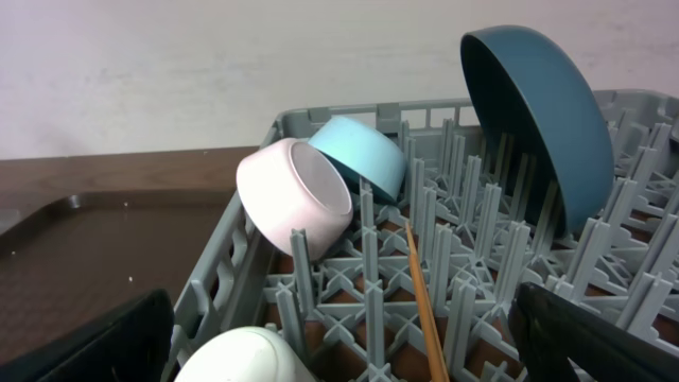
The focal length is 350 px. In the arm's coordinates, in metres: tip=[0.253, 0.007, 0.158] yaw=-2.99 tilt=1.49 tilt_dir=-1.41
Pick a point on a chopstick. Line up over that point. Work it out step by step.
Chopstick: at (425, 308)
Spot straight below the gripper: below the picture
Error right in the picture ≈ 0.055 m
Error up in the picture ≈ 0.121 m
Picture right, in the arm's axes = (cos(yaw), sin(yaw)) = (cos(-2.99), sin(-2.99)) = (-0.989, -0.151)
Picture up, in the arm's axes = (-sin(yaw), cos(yaw)) = (0.151, -0.989)
Move = error right × picture right + error up × picture up = 0.055 × (-0.989, -0.151) + 0.121 × (0.151, -0.989) = (-0.036, -0.128) m
Target = tip + move = (0.253, 0.007) + (-0.036, -0.128) = (0.217, -0.121) m
Length of the move = √((-0.036)² + (-0.128)²) = 0.133 m
Lined up to begin with (within 0.02 m)? 0.133 ≥ 0.02, so no
